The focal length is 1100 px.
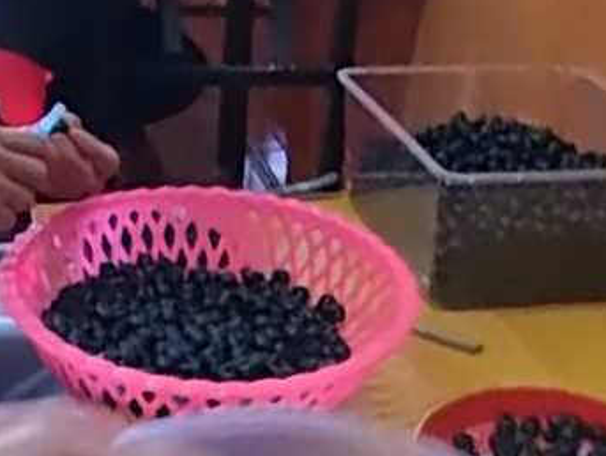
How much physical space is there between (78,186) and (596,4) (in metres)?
0.976

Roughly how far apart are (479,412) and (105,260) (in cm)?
33.9

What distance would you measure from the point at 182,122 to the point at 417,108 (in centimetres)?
86.2

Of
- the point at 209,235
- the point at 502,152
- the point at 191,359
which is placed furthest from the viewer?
the point at 502,152

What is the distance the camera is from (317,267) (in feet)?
3.079

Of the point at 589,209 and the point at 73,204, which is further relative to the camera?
the point at 589,209

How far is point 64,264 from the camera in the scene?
0.925 meters

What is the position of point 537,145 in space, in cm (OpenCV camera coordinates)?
(23.4, -8.2, 111.0)

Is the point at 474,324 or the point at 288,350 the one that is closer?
the point at 288,350

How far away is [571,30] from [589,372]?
808mm

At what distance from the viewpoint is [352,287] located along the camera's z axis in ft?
2.984

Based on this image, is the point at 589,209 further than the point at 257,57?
No

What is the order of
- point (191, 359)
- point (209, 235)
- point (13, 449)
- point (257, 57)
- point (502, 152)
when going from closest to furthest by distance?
1. point (13, 449)
2. point (191, 359)
3. point (209, 235)
4. point (502, 152)
5. point (257, 57)

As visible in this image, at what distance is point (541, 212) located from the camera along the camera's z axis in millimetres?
1044

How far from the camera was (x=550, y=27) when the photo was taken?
171.0cm

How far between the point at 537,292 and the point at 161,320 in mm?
382

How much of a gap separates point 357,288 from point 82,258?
23.8 cm

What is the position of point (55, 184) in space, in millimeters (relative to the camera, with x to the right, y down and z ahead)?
(-200, -35, 875)

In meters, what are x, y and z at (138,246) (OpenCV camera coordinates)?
(-0.144, 0.016, 0.956)

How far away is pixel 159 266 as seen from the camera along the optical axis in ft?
3.133

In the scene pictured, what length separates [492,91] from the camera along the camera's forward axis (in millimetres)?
1294

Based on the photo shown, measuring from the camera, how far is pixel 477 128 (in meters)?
1.085

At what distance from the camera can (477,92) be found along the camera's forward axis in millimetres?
1302
